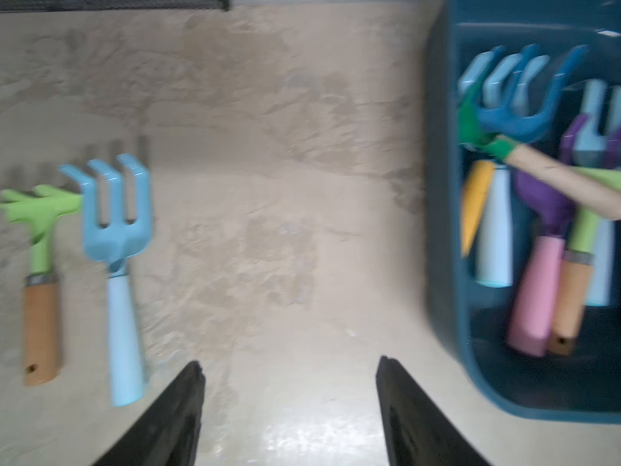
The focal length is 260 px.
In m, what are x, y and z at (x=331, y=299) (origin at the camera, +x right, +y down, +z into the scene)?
(0.019, 0.060, 0.259)

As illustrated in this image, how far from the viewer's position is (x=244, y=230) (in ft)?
0.837

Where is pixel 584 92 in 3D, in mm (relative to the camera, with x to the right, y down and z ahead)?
(279, -135, 279)

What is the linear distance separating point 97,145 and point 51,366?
19.5 centimetres

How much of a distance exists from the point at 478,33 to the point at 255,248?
304mm

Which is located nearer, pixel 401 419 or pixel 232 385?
pixel 401 419

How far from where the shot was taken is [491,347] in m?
0.260

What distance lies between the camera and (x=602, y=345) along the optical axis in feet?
0.907

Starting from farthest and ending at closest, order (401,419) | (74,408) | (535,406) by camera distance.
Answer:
(74,408), (535,406), (401,419)

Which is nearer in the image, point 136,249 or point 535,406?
point 535,406

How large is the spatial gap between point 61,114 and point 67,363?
0.222 meters

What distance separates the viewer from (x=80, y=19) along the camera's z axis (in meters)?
0.248

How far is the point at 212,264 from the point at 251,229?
0.049 metres

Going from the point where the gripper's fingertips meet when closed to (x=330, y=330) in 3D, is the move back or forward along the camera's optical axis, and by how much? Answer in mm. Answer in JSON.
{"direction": "forward", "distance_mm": 160}

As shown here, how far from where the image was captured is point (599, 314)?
28.0 centimetres

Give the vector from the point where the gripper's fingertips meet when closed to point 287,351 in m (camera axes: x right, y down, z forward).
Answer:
(-0.018, 0.058, 0.154)

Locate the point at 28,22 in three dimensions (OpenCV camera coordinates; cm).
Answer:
(-28.6, -20.0, 24.1)

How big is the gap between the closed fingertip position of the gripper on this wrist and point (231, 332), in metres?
0.170

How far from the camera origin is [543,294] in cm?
24.7

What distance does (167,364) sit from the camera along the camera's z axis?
0.780 feet

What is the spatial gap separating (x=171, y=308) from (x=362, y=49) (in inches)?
12.54

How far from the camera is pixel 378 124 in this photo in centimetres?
27.8

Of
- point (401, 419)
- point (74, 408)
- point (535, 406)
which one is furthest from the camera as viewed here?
point (74, 408)

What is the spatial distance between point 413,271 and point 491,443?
16.8 centimetres

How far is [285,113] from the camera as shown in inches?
10.61

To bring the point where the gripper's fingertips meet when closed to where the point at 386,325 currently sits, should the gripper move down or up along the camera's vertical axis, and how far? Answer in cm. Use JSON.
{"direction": "down", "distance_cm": 3.7}
